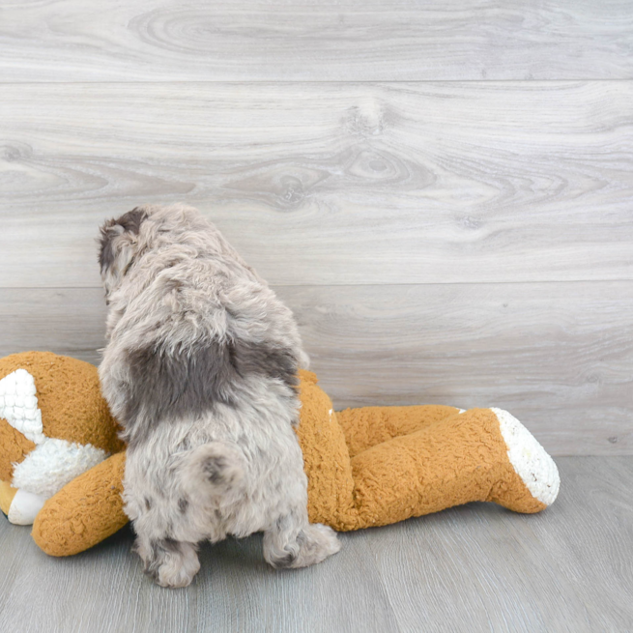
[request] 37 cm wide hole, the gray merle puppy located at (203, 394) pass or not
Answer yes or no.
[reply] Yes
[request] What does the gray merle puppy located at (203, 394) measure lengthwise? A rough figure will do. Reply in plain English.
[reply] Approximately 29 cm.
